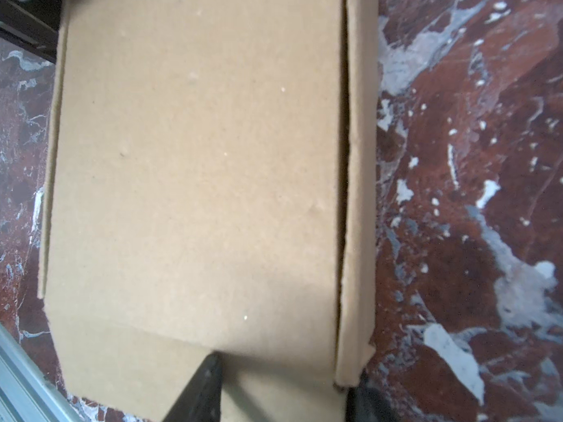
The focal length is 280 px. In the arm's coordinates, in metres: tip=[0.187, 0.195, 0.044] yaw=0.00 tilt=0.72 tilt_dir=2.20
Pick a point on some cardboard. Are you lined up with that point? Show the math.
Cardboard: at (209, 209)
Spot straight below the gripper: (273, 367)
Gap right in the image ≈ -0.016 m
Gap up in the image ≈ 0.051 m
Image right, in the arm's axes = (cos(yaw), sin(yaw)) = (cos(0.00), sin(0.00)) = (1.000, 0.000)
Image up, in the arm's axes = (-sin(yaw), cos(yaw)) = (0.000, 1.000)
Move = gap right * image right + gap up * image up = -0.016 * (1.000, 0.000) + 0.051 * (0.000, 1.000) = (-0.016, 0.051) m
Goal = tip + move = (0.187, 0.195) + (-0.016, 0.051) = (0.171, 0.246) m
Length of the move = sqrt((-0.016)^2 + 0.051^2) = 0.053 m
Lined up (within 0.02 m)? 0.053 >= 0.02, so no
